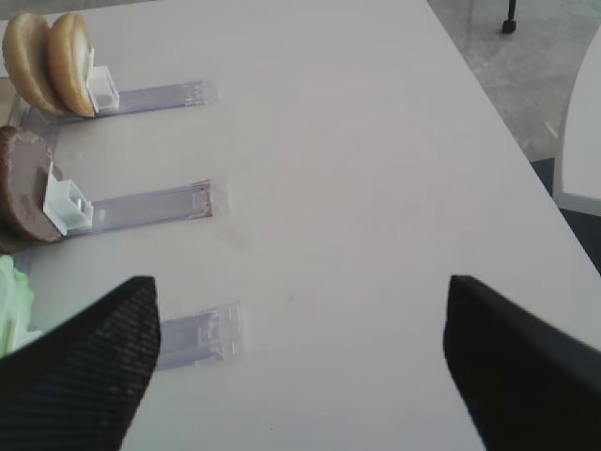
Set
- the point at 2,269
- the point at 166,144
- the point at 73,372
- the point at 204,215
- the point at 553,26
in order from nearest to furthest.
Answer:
1. the point at 73,372
2. the point at 2,269
3. the point at 204,215
4. the point at 166,144
5. the point at 553,26

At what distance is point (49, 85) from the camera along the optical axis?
16.65 inches

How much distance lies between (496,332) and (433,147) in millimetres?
362

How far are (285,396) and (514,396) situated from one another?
242mm

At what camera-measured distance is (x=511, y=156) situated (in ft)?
1.40

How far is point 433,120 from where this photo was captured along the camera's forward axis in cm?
45.7

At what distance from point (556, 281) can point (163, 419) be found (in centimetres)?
29.7

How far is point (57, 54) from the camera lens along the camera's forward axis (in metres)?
0.41

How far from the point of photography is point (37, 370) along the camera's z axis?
2.94 inches

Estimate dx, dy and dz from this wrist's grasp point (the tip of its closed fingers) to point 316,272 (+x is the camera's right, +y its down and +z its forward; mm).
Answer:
(11, 24, 238)

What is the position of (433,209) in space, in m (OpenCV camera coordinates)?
(0.111, -0.001, 0.392)

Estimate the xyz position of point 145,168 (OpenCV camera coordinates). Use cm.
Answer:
(-14.9, -4.0, 43.4)

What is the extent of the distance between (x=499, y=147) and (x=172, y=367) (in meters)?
0.34

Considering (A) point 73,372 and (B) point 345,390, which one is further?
(B) point 345,390

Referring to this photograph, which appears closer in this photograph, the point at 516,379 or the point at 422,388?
the point at 516,379

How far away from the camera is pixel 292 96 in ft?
1.60

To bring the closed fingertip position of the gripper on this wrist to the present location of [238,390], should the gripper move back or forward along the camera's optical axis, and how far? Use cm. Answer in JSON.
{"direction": "forward", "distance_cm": 18.8}

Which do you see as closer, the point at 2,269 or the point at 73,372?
the point at 73,372

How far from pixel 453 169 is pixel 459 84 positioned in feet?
0.41

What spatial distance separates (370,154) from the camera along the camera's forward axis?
0.43m

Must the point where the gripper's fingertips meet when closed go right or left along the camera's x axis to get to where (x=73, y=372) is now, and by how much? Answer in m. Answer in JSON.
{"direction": "left", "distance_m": 0.039}

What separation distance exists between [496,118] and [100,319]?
0.45 meters

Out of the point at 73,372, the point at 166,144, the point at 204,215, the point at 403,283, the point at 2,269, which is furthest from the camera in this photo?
the point at 166,144

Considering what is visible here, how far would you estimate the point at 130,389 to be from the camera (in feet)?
0.34

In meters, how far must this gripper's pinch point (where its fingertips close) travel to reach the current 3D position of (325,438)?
0.21

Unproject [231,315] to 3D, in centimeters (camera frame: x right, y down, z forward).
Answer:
(-5.4, 7.8, 34.2)

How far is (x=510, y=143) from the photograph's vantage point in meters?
0.43
